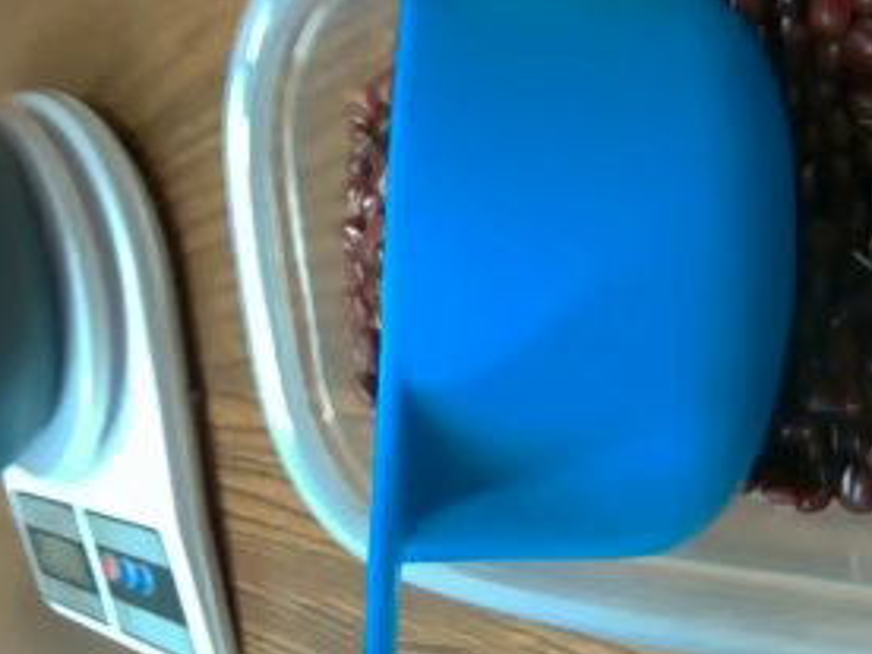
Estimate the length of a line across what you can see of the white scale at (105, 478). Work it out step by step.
Actual span ≈ 21.7 cm
Opposite edges: (41, 93), (133, 648)
Span in the image = √((133 - 41)² + (648 - 93)²) = 563 px
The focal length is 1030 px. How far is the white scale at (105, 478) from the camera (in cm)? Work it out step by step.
Distance from the camera = focal length · actual span / span in the image = 1030 · 21.7 / 563 = 39.7 cm
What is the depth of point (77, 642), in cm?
50.3
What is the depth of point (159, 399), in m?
0.35
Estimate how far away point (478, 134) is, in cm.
11.5
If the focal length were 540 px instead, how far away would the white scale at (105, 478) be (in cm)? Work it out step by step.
Distance from the camera = focal length · actual span / span in the image = 540 · 21.7 / 563 = 20.8 cm
